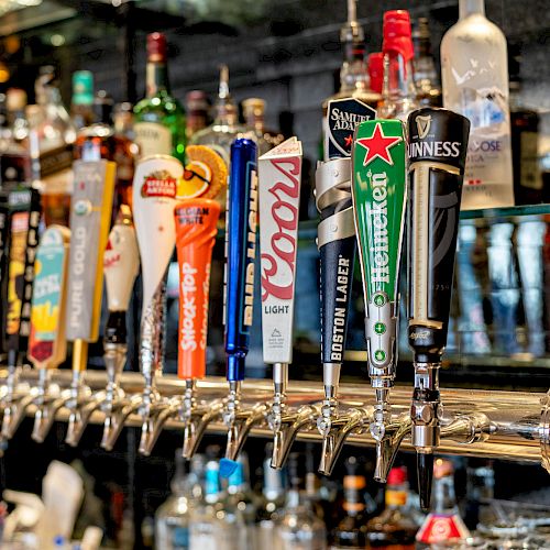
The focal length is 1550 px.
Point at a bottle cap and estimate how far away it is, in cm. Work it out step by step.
Position in the image: (397, 33)
Edges: (393, 10), (406, 61)
Size in the image = sqrt((406 - 393)**2 + (61 - 10)**2) = 53 px
Actual size ~ 6.4 cm
Depth = focal length * actual size / size in the image = 1550 * 6.4 / 53 = 187.2 cm
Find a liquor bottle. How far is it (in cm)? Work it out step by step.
Position in the image: (52, 149)
Edges: (46, 66), (58, 223)
Size in the image = sqrt((58 - 46)**2 + (223 - 66)**2) = 157 px
Actual size ~ 24.4 cm
Depth = focal length * actual size / size in the image = 1550 * 24.4 / 157 = 240.9 cm
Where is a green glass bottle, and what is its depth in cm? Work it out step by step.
Position in the image: (158, 108)
Edges: (154, 33), (162, 154)
Size in the image = sqrt((162 - 154)**2 + (154 - 33)**2) = 121 px
Actual size ~ 17.9 cm
Depth = focal length * actual size / size in the image = 1550 * 17.9 / 121 = 229.3 cm
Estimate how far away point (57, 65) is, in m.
2.729
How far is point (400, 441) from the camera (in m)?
1.651
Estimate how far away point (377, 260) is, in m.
1.599
